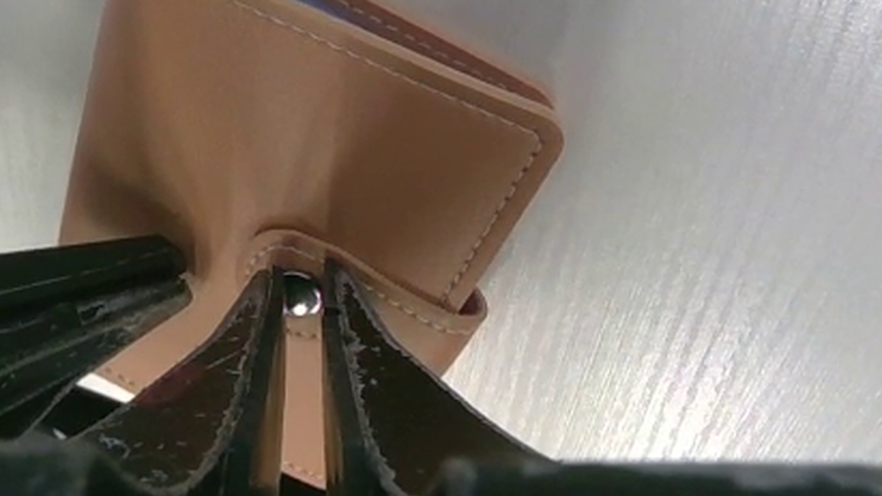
How much farther forward along the gripper's pointing direction is the card holder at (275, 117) than the fingertips? Reply in plain English.
=> Around 11 mm to go.
am I lined up on the card holder to within 20 mm
=> No
